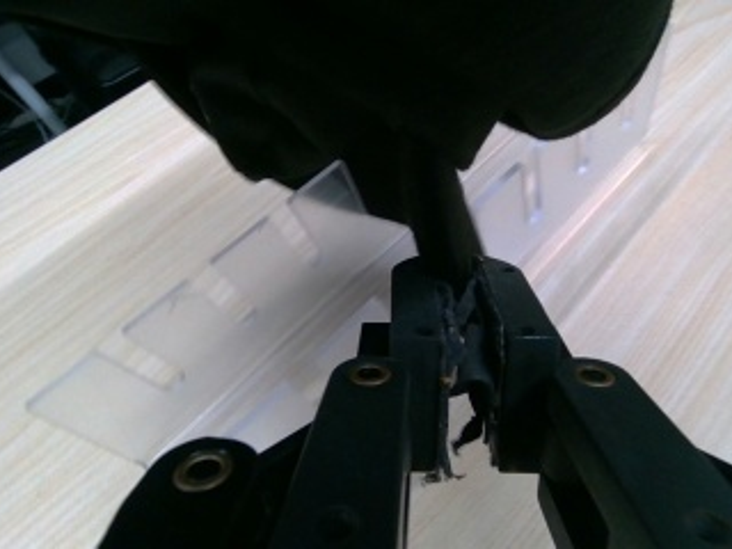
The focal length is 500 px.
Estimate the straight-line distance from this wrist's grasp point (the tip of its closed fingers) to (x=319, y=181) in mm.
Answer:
110

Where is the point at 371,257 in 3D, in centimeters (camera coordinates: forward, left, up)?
(25.2, -0.3, 0.9)

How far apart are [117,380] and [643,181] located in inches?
10.33

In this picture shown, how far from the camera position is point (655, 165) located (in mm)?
258

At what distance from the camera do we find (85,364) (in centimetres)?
17.8

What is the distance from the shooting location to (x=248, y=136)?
13.1 centimetres

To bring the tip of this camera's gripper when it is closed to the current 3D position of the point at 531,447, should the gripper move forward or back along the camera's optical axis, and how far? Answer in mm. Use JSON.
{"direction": "back", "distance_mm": 30}

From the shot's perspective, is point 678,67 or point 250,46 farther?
point 678,67

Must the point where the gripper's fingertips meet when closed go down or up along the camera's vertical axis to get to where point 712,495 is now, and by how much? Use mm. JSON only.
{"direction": "down", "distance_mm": 16}

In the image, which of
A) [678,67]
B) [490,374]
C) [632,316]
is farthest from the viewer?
[678,67]

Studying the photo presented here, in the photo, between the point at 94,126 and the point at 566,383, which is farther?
the point at 94,126

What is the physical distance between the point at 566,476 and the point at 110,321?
27.4cm

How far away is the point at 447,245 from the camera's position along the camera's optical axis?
0.330 ft

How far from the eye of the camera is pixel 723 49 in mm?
300

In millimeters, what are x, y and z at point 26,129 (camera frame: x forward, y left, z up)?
(1662, 1066, 459)

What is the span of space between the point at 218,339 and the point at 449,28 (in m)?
0.162

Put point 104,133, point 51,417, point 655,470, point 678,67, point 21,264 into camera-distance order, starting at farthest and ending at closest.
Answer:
point 104,133 > point 21,264 > point 678,67 > point 51,417 > point 655,470

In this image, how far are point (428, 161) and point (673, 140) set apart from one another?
243mm

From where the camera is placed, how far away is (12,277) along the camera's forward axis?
33.1 centimetres

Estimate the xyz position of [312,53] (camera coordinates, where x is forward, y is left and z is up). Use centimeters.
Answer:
(7.8, 0.8, 3.4)

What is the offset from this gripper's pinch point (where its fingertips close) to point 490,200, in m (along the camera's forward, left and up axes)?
(0.076, -0.028, 0.036)

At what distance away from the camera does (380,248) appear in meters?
0.254

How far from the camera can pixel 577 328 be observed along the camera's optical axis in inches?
8.45

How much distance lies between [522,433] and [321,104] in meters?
0.067

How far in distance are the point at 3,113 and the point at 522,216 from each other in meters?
1.873

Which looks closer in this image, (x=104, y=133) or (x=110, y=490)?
(x=110, y=490)

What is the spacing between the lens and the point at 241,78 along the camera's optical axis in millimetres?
90
